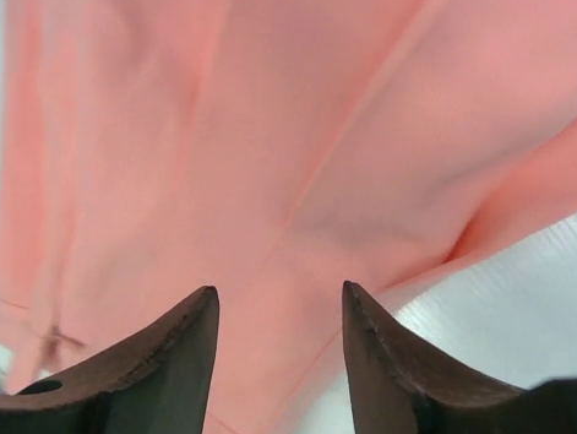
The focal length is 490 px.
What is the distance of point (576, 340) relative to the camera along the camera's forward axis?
0.21 m

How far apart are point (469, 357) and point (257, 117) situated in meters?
0.15

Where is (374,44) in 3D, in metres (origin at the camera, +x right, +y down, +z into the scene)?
(0.031, -0.062, 0.177)

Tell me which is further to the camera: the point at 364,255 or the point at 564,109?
the point at 364,255

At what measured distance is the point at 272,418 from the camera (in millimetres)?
238

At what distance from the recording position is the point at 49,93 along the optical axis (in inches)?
8.88

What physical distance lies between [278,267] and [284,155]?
50 mm

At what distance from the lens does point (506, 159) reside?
0.574 ft

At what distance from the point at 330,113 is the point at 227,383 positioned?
0.14 m

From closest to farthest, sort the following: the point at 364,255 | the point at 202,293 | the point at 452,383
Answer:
the point at 452,383 < the point at 202,293 < the point at 364,255

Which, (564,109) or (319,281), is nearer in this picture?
(564,109)

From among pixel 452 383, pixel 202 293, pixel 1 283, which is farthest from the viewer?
pixel 1 283

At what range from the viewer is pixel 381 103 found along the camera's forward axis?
17.8 cm

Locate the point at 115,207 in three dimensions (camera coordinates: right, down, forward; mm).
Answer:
(-81, -4, 230)

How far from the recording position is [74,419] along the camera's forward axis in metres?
0.06

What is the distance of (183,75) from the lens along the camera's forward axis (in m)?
0.20

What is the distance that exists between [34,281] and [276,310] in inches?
5.59

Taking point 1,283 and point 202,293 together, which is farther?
point 1,283

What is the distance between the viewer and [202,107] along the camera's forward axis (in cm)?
20.3

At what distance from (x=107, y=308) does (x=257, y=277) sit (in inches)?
3.57

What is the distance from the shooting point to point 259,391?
0.23 m

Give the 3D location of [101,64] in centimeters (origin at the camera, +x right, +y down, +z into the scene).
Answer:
(-8.0, -6.5, 20.8)

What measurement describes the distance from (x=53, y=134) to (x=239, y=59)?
103 mm
